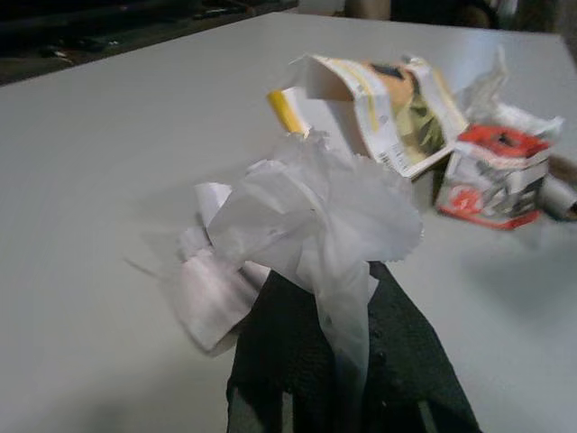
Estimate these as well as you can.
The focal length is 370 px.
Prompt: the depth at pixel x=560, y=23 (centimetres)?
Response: 97.9 centimetres

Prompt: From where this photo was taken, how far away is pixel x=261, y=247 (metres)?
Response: 0.078 metres

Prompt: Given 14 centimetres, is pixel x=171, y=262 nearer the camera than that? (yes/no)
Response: no

